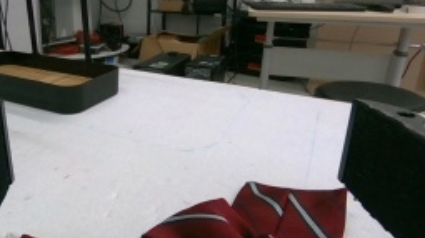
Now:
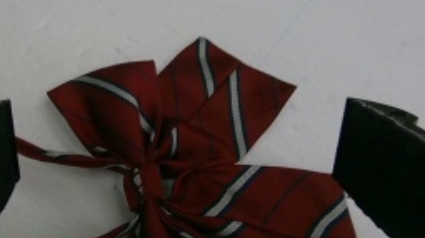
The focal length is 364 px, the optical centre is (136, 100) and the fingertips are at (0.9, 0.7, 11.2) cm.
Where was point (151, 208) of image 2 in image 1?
out of view
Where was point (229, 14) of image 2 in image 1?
[258, 167]
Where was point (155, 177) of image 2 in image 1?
out of view
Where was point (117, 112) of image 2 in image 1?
[216, 228]
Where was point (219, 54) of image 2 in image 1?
[269, 189]
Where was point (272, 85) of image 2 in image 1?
[326, 195]
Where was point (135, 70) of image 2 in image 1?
[213, 203]
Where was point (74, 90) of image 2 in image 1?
[167, 229]
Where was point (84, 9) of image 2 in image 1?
[143, 181]
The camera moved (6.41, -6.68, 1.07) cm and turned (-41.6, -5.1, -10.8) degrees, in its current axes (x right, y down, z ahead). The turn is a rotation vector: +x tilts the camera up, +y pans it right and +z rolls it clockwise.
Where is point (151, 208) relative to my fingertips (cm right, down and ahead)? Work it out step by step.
Same point in image 1: out of view, so can't triangulate
Depth ≈ 14.4 cm
Right of the camera = (x − centre x) × depth ÷ focal length = (151 − 136) × 14.4 ÷ 364 = 0.6 cm
Down from the camera = (y − centre y) × depth ÷ focal length = (208 − 100) × 14.4 ÷ 364 = 4.3 cm
Offset = (right, down, depth) − fingertips = (0.6, 4.3, 14.4) − (0.9, 0.7, 11.2) = (-0.3, 3.6, 3.2) cm
Would closing now pinch that exact spot? no
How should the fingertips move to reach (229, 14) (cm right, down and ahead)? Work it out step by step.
Same point in image 1: (258, 167)
Lens distortion: small
Corrected for the turn = (258, 167) rotated by (41.6, 5.1, 10.8) degrees = (325, -89)
Disparity in y = -89 − 14 = -103 px
Pixels from centre = -89 − 100 = -189 px
Depth = (focal length × move down − pixels from centre × move ahead) ÷ disparity = (364 × (-6.68) − (-189) × 1.07) ÷ (-103) = (-2431.52 − (-202.23)) ÷ (-103) = -2229.29 ÷ (-103) = 21.6 cm
Right of the camera = (x − centre x) × depth ÷ focal length = (229 − 136) × 21.6 ÷ 364 = 5.5 cm
Down from the camera = (y − centre y) × depth ÷ focal length = (14 − 100) × 21.6 ÷ 364 = -5.1 cm
Offset = (right, down, depth) − fingertips = (5.5, -5.1, 21.6) − (0.9, 0.7, 11.2) = (4.6, -5.8, 10.4) cm
Would closing now pinch that exact spot? no
